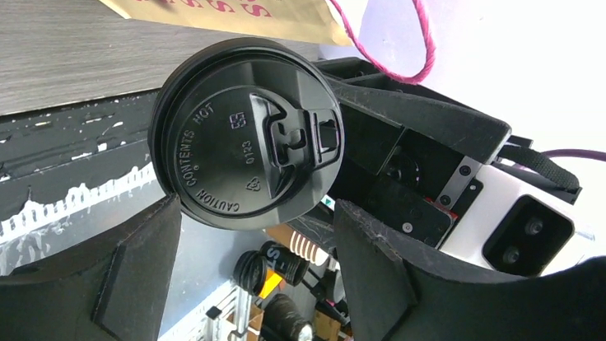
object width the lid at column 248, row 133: 8 centimeters.
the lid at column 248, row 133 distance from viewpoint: 15 centimeters.
